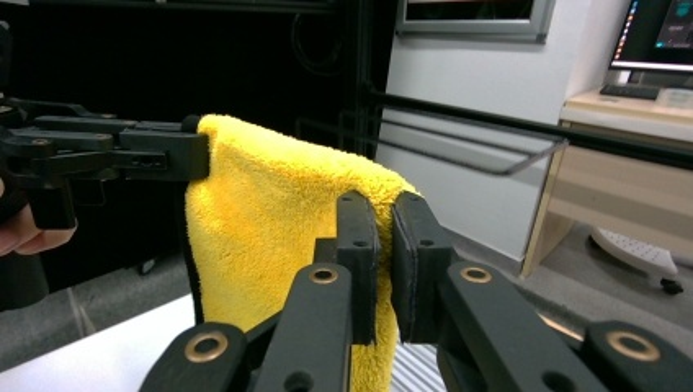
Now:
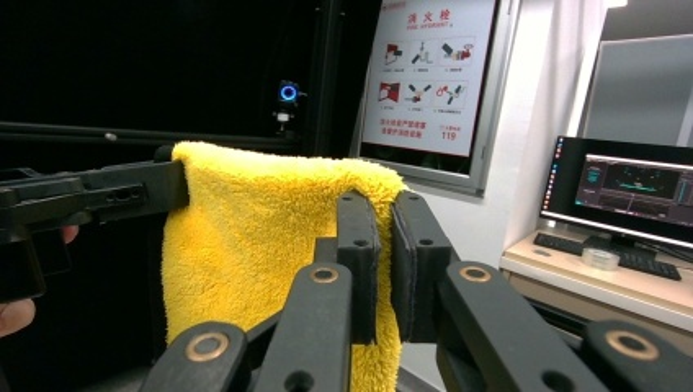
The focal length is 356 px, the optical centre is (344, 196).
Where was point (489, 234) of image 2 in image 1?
[549, 84]
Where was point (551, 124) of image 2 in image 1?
out of view
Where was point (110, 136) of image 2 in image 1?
[160, 1]
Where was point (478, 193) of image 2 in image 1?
[539, 39]
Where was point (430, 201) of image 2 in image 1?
[484, 58]
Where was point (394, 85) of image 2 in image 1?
out of view
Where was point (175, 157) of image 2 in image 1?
moved
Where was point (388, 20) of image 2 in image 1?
out of view
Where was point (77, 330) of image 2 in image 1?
[164, 202]
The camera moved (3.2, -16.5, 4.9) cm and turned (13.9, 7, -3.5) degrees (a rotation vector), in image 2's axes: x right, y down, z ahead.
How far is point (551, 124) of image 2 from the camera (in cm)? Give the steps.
Match in image 1: out of view, so can't triangulate
Depth: about 133.4 cm
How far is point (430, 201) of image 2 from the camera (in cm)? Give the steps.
Match in image 1: (484, 58)
Lens distortion: small
Corrected for the turn = (484, 58) rotated by (-13.9, -7, 3.5) degrees = (434, 160)
Shift in y = 160 - 201 = -41 px
Pixels from centre = 160 - 196 = -36 px
Depth = (focal length * move down - pixels from centre * move ahead) / shift = (356 * (-16.5) - (-36) * 4.9) / (-41) = (-5874 - (-176.4)) / (-41) = -5697.6 / (-41) = 139.0 cm
